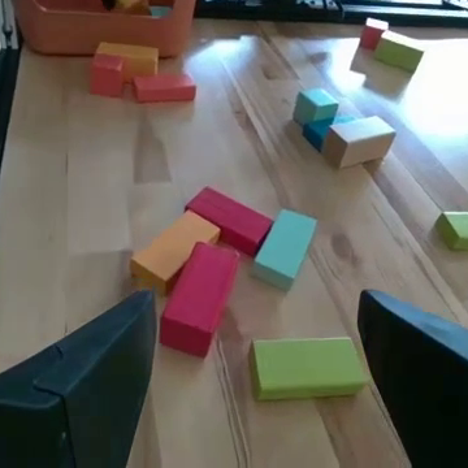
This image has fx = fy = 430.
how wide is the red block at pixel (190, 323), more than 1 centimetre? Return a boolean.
true

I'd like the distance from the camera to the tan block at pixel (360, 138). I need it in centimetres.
approx. 37.4 centimetres

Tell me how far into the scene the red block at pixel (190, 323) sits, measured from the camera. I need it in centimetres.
approx. 22.7 centimetres

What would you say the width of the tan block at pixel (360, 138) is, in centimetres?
approx. 3.8 centimetres

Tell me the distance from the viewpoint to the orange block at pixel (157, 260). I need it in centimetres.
approx. 26.9 centimetres

